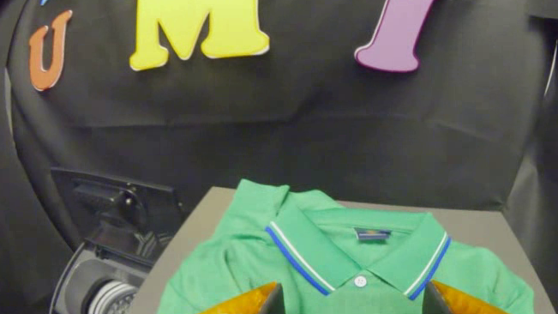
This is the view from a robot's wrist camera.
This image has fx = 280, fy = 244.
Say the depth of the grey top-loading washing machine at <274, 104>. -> I can't see the grey top-loading washing machine here.
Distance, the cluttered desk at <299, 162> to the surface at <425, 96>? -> I can't see the cluttered desk here.
distance camera the surface at <365, 27> -> Looks like 480 mm.
Can you tell how far the grey worktop at <489, 232> is from the camera? -> I'd say 215 mm.
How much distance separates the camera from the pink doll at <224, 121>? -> I can't see the pink doll here.
